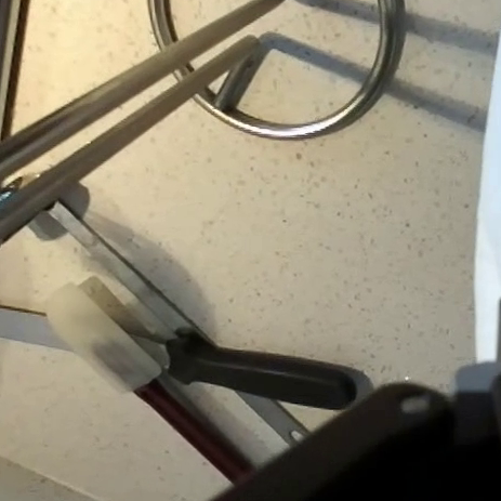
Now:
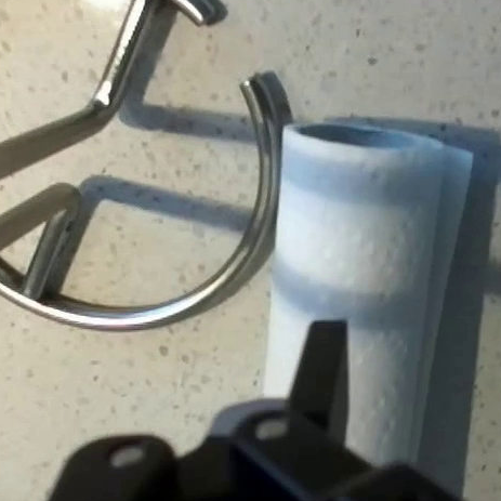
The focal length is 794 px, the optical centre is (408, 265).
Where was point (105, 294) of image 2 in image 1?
[266, 113]
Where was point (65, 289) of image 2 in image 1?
[240, 106]
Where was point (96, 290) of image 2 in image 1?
[260, 109]
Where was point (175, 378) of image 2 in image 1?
[304, 176]
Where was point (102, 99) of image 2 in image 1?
out of view
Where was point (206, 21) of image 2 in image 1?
out of view
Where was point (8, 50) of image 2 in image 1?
out of view
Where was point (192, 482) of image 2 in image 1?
on the gripper
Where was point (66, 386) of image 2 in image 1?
[231, 172]
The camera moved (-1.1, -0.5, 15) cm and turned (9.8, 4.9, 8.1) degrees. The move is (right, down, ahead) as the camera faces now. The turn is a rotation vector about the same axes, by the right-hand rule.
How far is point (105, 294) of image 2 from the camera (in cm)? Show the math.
Match in image 1: (266, 113)
Lens distortion: small
Without the rotation = (266, 113) rotated by (-9.8, -4.9, -8.1) degrees = (187, 275)
Parallax in x = 187 - 105 = 82 px
Pixels from centre = 187 - 408 = -221 px
Depth = (focal length * move right - pixels from centre * move ahead) / parallax = (794 * (-1.1) - (-221) * 15) / 82 = (-873.4 - (-3315)) / 82 = 2441.6 / 82 = 29.8 cm
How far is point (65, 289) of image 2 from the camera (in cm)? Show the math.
Match in image 1: (240, 106)
Lens distortion: small
Without the rotation = (240, 106) rotated by (-9.8, -4.9, -8.1) degrees = (160, 272)
Parallax in x = 160 - 65 = 95 px
Pixels from centre = 160 - 408 = -248 px
Depth = (focal length * move right - pixels from centre * move ahead) / parallax = (794 * (-1.1) - (-248) * 15) / 95 = (-873.4 - (-3720)) / 95 = 2846.6 / 95 = 30.0 cm
